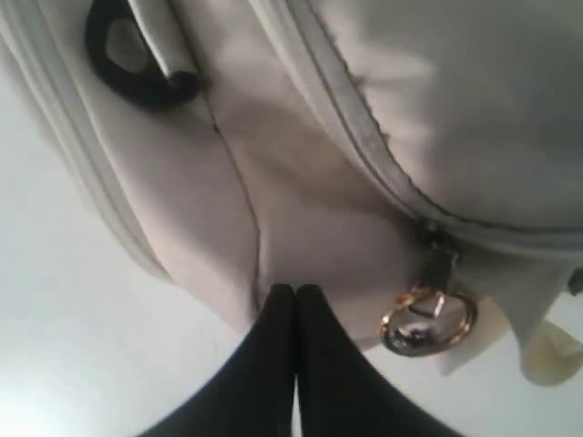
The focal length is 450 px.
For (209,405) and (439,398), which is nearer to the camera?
(209,405)

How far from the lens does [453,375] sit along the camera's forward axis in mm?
287

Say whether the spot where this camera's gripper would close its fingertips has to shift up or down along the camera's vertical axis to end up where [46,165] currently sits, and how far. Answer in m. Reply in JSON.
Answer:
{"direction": "up", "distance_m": 0.059}

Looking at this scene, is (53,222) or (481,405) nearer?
(481,405)

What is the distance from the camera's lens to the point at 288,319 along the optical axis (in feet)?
0.312

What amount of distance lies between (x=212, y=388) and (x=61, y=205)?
0.345m

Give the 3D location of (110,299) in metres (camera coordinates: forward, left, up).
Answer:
(0.360, 0.143, -0.080)

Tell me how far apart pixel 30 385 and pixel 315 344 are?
0.399m

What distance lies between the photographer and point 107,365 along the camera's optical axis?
0.364 m

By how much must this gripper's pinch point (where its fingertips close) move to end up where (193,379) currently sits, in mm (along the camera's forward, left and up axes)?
(225, 75, -106)

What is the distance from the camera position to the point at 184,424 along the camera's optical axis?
0.199 feet

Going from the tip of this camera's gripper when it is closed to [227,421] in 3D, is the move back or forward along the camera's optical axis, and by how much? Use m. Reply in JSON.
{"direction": "back", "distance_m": 0.058}

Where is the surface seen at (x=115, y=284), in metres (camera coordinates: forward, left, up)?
(0.358, 0.139, -0.068)

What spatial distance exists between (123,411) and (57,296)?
107mm

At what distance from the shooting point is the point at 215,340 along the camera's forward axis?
1.107 ft

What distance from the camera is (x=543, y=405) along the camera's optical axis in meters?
0.273

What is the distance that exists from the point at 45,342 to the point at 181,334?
5.05 inches

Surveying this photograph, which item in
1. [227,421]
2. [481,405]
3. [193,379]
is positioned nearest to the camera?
[227,421]

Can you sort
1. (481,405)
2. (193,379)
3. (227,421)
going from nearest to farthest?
1. (227,421)
2. (481,405)
3. (193,379)

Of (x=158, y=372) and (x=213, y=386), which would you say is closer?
(x=213, y=386)

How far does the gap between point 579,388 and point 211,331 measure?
0.241m

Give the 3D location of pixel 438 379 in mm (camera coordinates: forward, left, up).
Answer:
(290, -95, -116)

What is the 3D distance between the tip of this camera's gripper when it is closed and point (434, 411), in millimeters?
220

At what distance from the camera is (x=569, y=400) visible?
0.884 ft

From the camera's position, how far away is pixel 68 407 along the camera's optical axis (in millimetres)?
376

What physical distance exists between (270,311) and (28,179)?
352 mm

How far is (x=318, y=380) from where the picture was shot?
0.075 metres
